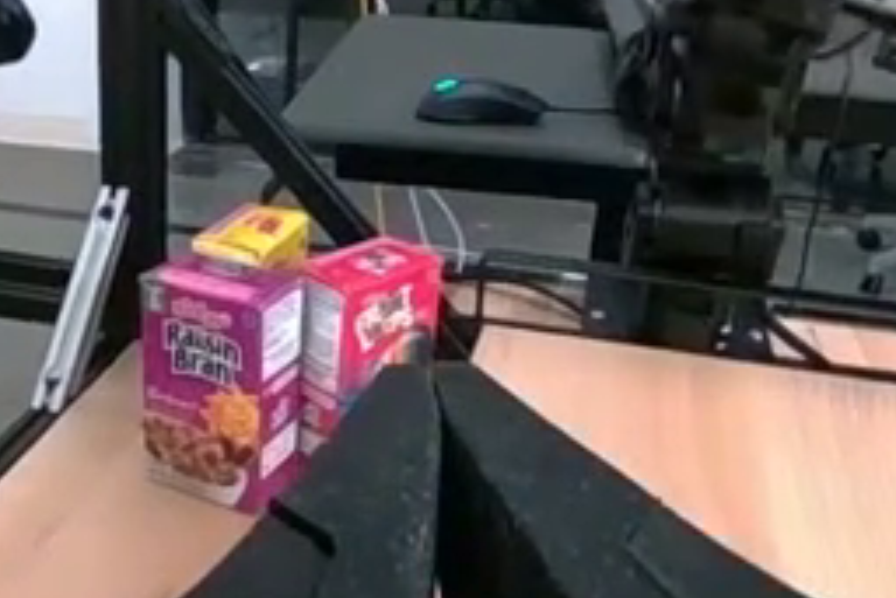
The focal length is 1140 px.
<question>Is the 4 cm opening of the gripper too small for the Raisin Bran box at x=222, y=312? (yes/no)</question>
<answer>Yes.</answer>
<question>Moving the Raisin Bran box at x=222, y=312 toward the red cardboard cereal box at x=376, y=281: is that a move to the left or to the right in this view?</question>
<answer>Right.</answer>
